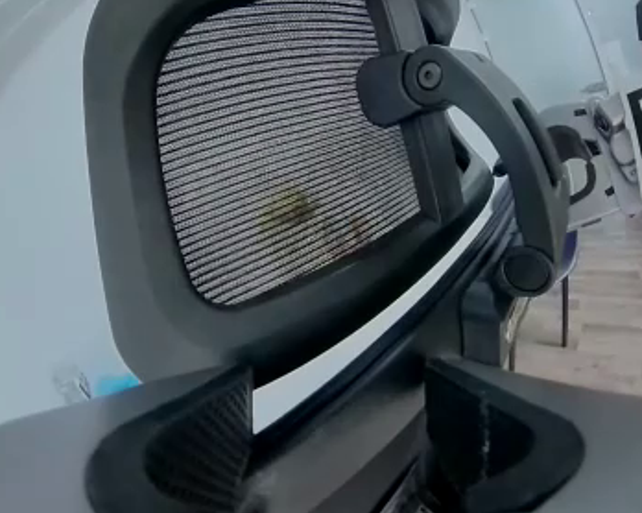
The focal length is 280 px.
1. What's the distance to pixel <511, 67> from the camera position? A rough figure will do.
around 1.8 m
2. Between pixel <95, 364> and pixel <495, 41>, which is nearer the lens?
pixel <95, 364>
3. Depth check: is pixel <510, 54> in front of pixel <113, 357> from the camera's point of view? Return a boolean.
false
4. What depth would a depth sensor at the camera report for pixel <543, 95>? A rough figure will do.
around 1.8 m
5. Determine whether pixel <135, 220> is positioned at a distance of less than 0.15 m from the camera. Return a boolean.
true
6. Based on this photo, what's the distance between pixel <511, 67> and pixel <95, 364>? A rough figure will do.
around 3.3 m
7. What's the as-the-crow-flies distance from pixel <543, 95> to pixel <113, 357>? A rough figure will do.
around 3.3 m
